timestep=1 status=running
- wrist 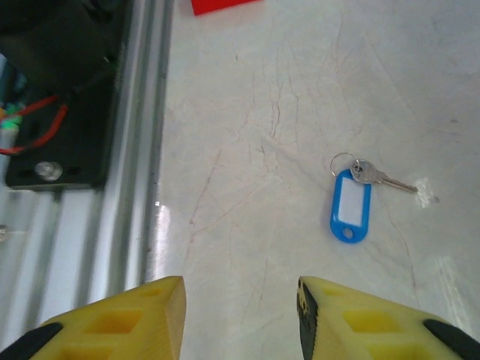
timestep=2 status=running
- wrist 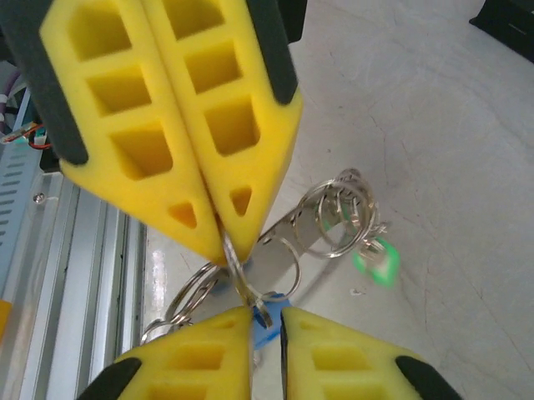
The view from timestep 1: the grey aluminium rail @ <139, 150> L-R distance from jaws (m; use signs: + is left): +0.07
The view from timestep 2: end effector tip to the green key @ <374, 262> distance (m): 0.19
